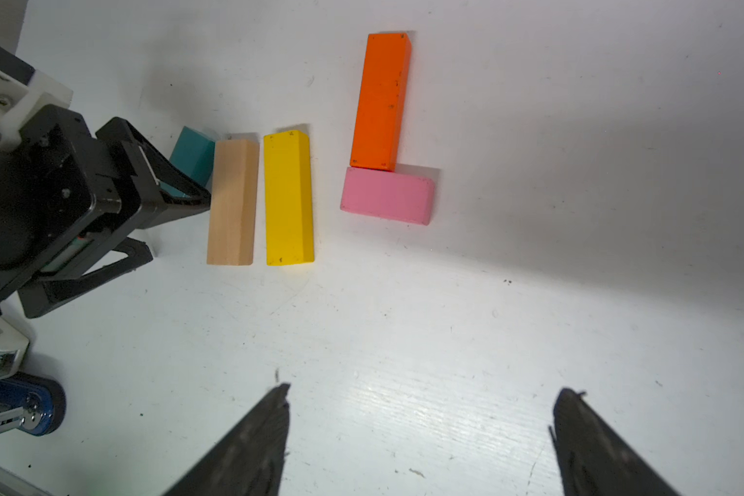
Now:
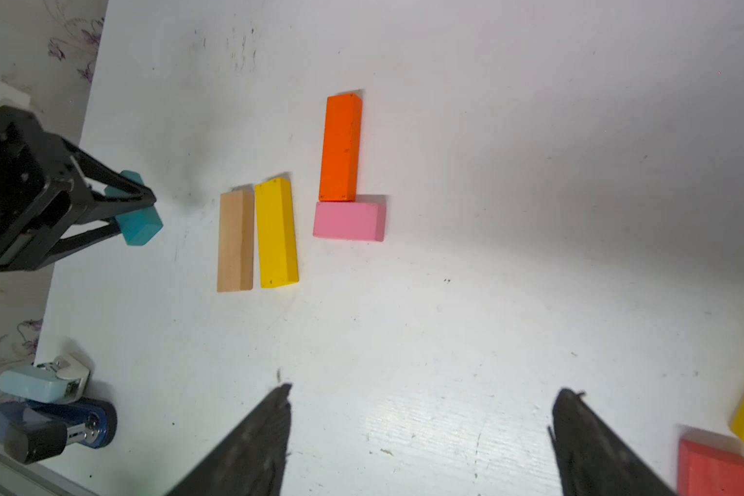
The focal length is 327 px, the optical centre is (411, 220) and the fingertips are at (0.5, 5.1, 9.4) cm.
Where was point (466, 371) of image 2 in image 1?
[524, 390]
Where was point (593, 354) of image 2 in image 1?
[682, 386]
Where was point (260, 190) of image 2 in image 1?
[269, 143]
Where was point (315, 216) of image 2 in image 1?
[345, 185]
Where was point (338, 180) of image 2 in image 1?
[377, 143]
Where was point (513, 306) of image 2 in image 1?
[588, 320]
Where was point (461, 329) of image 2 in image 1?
[521, 340]
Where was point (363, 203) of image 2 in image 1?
[408, 175]
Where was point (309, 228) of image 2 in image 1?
[335, 198]
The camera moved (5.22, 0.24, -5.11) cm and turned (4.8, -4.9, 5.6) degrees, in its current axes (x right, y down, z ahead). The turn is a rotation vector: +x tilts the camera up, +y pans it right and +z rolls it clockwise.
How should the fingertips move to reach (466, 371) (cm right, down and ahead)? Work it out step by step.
In image 1: (524, 390)
Lens distortion: small
Without the rotation = (524, 390) rotated by (-4.8, 4.9, -5.6) degrees = (582, 419)
Disparity in x = 582 - 466 = 116 px
Pixels from centre = 582 - 411 = 171 px
Depth = (focal length · move right - pixels from centre · move ahead) / disparity = (327 · 5.22 - 171 · (-5.11)) / 116 = (1706.94 - (-873.81)) / 116 = 2580.75 / 116 = 22.2 cm
Right of the camera ≈ 3.8 cm
Down from the camera ≈ 9.5 cm
Offset = (right, down, depth) - fingertips = (3.8, 9.5, 22.2) - (0.5, 5.1, 9.4) = (3.3, 4.4, 12.8) cm
Between the fingers? no
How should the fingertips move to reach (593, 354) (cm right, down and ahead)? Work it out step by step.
In image 1: (682, 386)
Lens distortion: small
Without the rotation = (682, 386) rotated by (-4.8, 4.9, -5.6) degrees = (767, 405)
Disparity in x = 767 - 593 = 174 px
Pixels from centre = 767 - 411 = 356 px
Depth = (focal length · move right - pixels from centre · move ahead) / disparity = (327 · 5.22 - 356 · (-5.11)) / 174 = (1706.94 - (-1819.16)) / 174 = 3526.1 / 174 = 20.3 cm
Right of the camera ≈ 11.3 cm
Down from the camera ≈ 7.8 cm
Offset = (right, down, depth) - fingertips = (11.3, 7.8, 20.3) - (0.5, 5.1, 9.4) = (10.8, 2.7, 10.9) cm
Between the fingers? no
